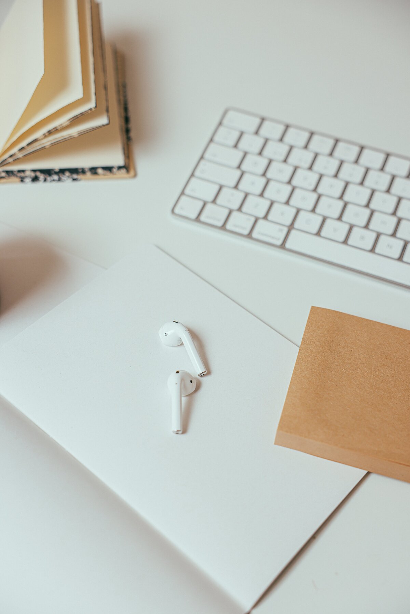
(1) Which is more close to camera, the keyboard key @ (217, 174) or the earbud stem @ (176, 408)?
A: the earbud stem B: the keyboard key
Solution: A
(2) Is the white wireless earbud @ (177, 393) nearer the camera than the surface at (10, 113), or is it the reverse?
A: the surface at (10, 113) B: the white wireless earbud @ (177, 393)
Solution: B
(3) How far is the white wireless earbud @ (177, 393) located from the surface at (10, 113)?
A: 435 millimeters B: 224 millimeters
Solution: B
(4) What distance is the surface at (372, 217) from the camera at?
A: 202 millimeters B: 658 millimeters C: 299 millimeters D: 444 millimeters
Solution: D
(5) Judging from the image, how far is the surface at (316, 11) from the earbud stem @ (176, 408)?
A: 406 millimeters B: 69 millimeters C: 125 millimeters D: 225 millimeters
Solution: A
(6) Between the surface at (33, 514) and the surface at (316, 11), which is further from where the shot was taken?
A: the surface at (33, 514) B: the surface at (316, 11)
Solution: B
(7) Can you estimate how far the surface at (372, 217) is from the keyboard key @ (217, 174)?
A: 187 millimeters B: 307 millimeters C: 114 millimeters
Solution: C
